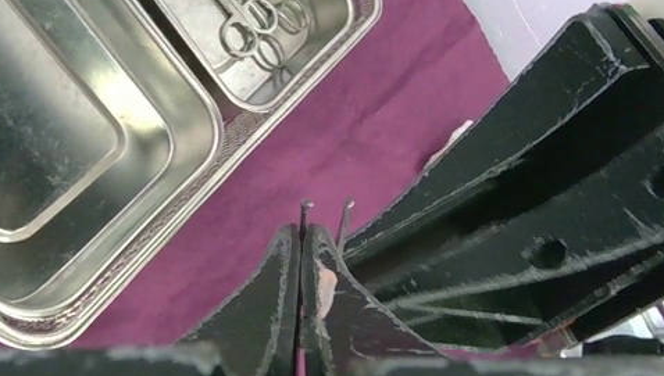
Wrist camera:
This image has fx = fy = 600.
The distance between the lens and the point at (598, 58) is 15.1 centimeters.
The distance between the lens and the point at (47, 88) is 32.0 centimeters.
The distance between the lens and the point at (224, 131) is 34.5 centimeters.
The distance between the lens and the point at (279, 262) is 11.5 centimeters.
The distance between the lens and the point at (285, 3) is 45.4 centimeters.
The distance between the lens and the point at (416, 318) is 17.2 centimeters.
